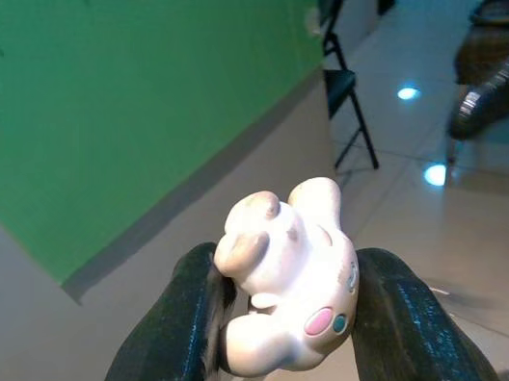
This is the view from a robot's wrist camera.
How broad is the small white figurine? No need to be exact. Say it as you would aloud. three centimetres
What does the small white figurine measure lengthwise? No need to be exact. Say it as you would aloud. four centimetres
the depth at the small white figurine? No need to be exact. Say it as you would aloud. eight centimetres
